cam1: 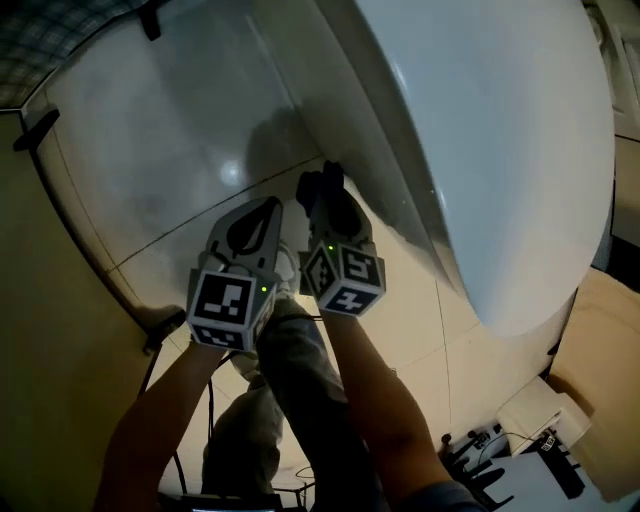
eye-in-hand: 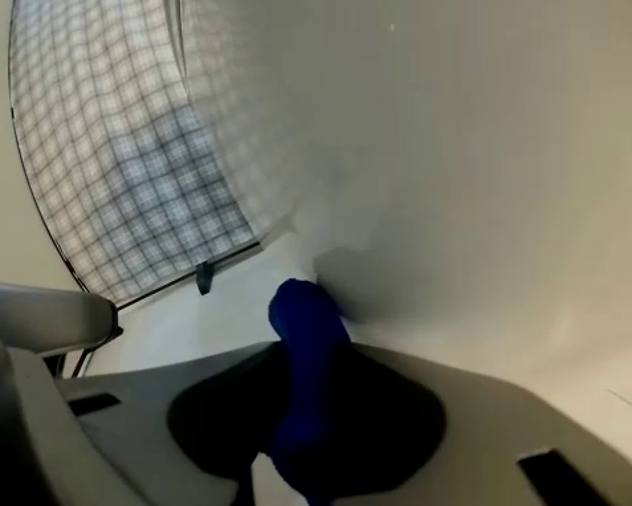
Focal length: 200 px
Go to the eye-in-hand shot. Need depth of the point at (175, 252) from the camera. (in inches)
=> About 21.4 inches
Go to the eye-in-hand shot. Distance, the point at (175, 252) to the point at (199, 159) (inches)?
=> About 11.5 inches
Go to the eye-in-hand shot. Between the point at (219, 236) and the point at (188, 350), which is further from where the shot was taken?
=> The point at (219, 236)
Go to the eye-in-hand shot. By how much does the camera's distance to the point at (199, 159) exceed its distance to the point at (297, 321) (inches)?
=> About 15.7 inches
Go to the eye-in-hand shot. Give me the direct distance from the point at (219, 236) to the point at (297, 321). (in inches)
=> About 23.1 inches
